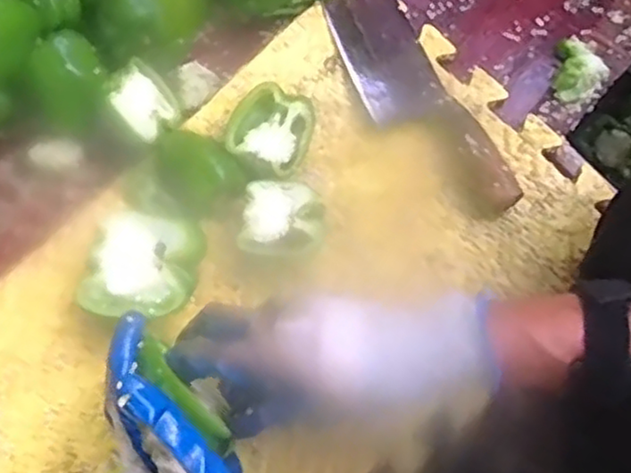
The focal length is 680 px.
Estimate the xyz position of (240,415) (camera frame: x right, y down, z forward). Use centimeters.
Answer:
(-4.4, 10.4, 39.6)

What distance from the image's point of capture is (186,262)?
1.590 ft

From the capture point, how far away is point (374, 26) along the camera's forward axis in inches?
21.99

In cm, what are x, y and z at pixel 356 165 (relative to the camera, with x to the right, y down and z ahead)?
(3.2, -5.5, 53.2)

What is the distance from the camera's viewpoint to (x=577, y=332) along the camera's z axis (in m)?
0.349

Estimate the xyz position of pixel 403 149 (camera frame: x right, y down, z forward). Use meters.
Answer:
(0.068, -0.067, 0.527)

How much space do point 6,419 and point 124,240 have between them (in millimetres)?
155

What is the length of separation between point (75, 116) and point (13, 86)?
48 millimetres

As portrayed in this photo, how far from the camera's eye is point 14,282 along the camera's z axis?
512 mm

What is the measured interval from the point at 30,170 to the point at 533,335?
39.9cm

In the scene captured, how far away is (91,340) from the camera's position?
499 millimetres

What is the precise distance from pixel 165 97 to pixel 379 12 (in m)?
0.190

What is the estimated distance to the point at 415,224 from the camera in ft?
1.702

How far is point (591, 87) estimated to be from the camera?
547 millimetres

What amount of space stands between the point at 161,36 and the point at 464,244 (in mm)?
280

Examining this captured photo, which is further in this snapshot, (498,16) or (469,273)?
(498,16)

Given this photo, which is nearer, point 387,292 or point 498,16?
point 387,292

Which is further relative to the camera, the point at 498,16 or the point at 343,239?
the point at 498,16

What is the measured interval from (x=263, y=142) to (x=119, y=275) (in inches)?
5.65

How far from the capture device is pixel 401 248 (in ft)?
1.687

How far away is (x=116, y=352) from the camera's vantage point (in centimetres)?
39.5
